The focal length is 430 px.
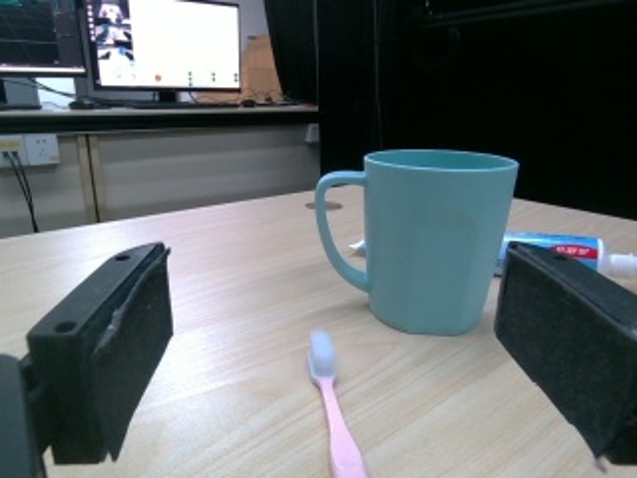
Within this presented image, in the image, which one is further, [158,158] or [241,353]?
[158,158]

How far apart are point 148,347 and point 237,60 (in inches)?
74.23

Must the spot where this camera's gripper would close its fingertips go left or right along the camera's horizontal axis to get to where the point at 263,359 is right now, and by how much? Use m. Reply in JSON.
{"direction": "left", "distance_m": 0.032}

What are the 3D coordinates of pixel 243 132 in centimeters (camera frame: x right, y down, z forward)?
(-28.9, -41.0, 164.8)

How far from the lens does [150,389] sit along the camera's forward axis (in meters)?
0.204

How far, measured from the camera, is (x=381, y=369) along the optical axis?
0.752 feet

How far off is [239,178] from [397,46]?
0.738 m

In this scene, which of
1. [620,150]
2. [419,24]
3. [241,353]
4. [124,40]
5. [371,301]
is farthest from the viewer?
[124,40]

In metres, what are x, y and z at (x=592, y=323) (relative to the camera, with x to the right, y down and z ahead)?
(0.044, 0.014, 0.072)

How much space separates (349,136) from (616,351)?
1.493 metres

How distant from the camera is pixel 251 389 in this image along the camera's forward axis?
209mm

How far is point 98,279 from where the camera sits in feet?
0.252

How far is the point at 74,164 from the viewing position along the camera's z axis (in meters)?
1.283

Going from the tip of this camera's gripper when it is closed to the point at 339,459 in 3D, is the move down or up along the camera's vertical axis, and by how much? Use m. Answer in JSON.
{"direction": "down", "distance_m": 0.079}

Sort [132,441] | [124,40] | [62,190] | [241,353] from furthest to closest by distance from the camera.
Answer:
[124,40]
[62,190]
[241,353]
[132,441]

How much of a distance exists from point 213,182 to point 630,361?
163.9cm

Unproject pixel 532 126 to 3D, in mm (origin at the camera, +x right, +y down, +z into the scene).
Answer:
(583, -308, 1217)

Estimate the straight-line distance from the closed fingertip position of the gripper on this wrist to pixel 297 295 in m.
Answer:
0.200

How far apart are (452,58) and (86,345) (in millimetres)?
1540

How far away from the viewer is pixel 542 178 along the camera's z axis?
3.975ft

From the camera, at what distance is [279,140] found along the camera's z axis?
1.771 metres

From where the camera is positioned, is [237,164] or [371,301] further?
[237,164]

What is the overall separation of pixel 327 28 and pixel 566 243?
122.7 centimetres

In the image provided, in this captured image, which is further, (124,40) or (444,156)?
(124,40)

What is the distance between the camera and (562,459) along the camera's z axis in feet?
0.578

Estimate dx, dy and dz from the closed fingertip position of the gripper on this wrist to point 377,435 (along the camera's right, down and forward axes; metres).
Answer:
(0.022, 0.075, 0.070)

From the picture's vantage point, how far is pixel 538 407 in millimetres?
205
